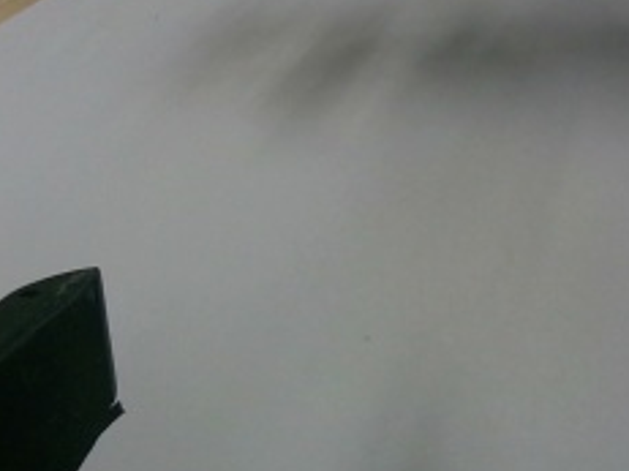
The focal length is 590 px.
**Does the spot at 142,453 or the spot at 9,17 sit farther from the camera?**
The spot at 9,17

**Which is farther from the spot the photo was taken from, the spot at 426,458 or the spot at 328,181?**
The spot at 328,181

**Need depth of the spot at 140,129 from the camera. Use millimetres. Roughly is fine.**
345 millimeters

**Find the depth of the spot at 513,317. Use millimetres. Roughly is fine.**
229 millimeters

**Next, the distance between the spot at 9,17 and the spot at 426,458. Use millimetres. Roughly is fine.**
457 millimeters

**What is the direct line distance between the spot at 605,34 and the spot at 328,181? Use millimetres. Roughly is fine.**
228 millimeters

